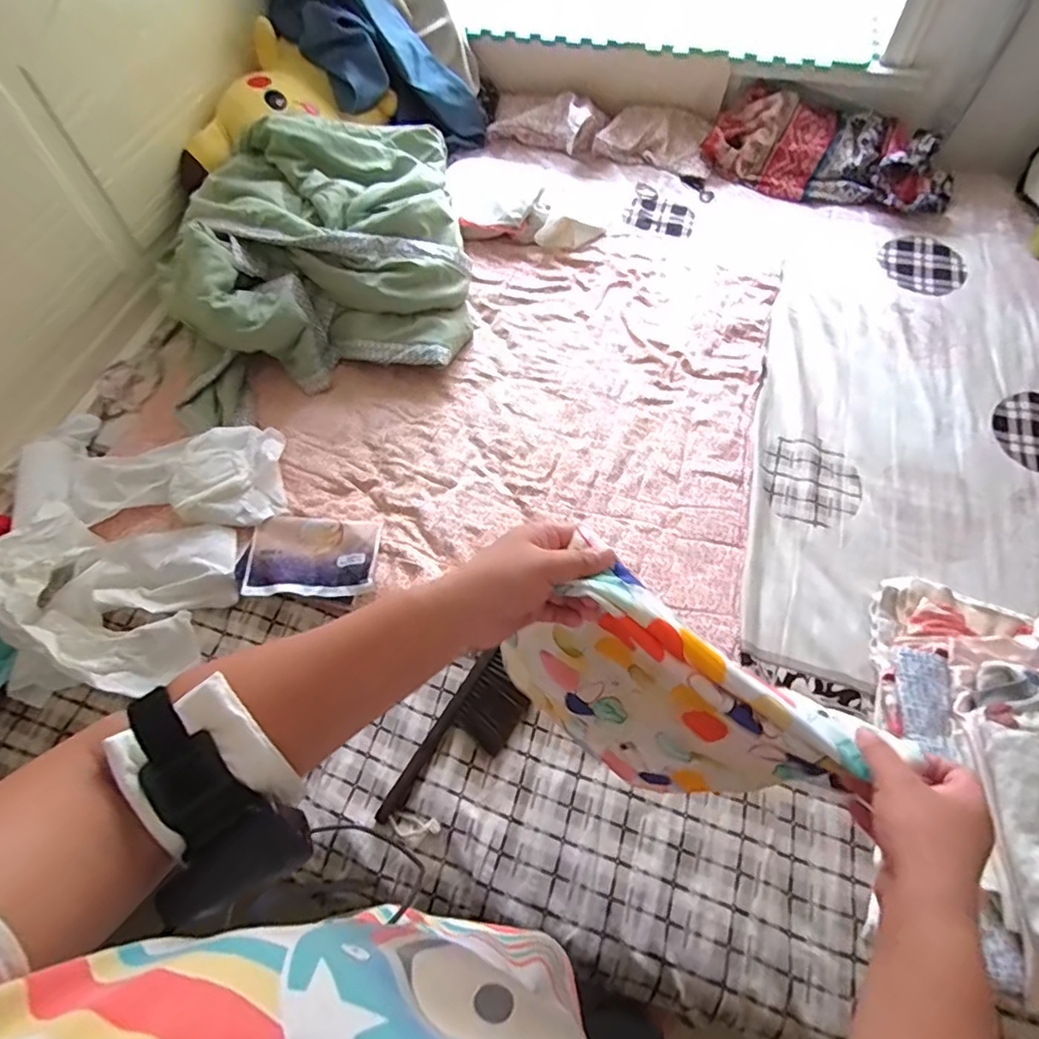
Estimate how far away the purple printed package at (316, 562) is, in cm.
91.7
